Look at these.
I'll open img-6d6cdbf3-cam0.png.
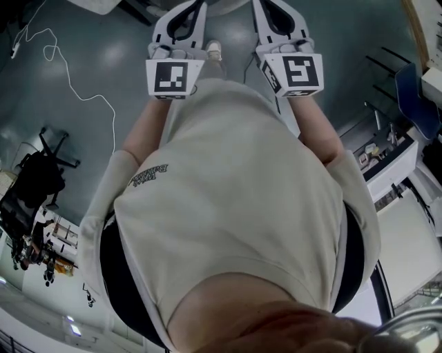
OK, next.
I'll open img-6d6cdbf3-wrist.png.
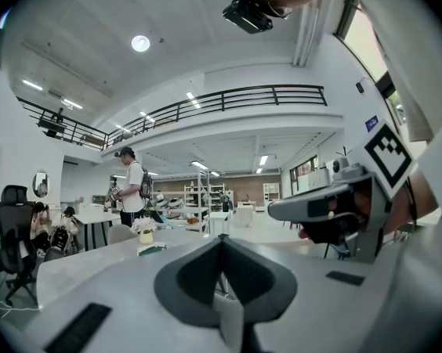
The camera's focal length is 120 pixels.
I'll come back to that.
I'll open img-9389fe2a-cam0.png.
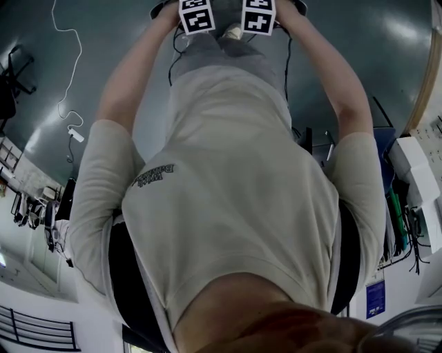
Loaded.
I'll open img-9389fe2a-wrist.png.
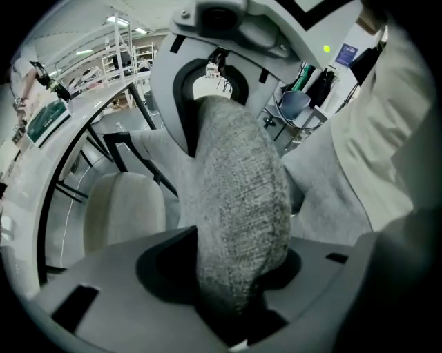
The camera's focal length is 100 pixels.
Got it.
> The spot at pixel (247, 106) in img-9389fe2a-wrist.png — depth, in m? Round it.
0.1 m.
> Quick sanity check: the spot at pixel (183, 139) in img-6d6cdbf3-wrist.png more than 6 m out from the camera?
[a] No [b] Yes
a
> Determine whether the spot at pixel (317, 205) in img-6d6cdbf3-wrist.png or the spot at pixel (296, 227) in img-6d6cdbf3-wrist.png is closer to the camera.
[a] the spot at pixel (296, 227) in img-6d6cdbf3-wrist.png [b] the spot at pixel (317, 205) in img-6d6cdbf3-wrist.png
b
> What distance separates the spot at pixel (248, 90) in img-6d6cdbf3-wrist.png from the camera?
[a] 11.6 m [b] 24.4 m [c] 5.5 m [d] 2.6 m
d
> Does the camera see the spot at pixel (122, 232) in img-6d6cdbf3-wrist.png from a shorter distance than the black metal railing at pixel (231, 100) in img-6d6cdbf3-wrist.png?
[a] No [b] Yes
b
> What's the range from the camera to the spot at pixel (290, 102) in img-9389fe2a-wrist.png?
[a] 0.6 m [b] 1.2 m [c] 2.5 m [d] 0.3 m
b
